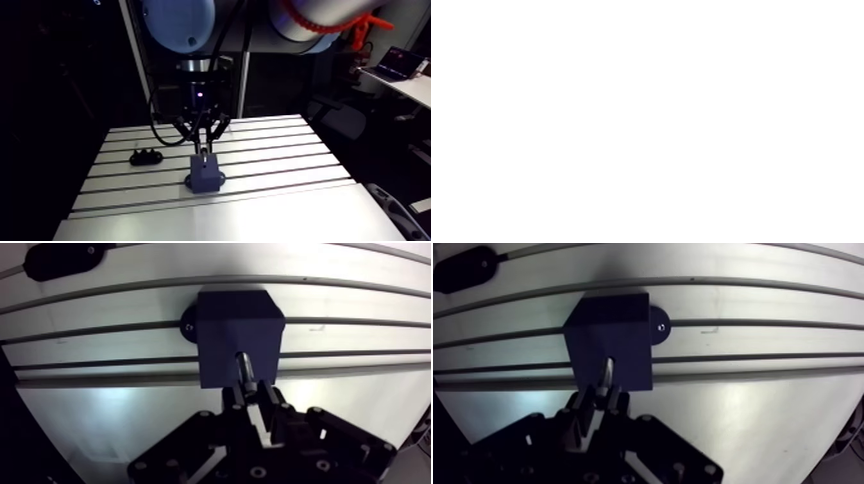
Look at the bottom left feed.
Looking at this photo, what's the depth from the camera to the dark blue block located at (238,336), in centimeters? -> 20.7 centimeters from the camera.
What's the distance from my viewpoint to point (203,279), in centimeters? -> About 25.1 centimeters from the camera.
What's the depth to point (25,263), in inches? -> Its depth is about 8.2 inches.
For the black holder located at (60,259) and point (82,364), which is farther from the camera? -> Farther: point (82,364)
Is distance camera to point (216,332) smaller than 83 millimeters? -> No
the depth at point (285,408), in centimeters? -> 13.4 centimeters or so.
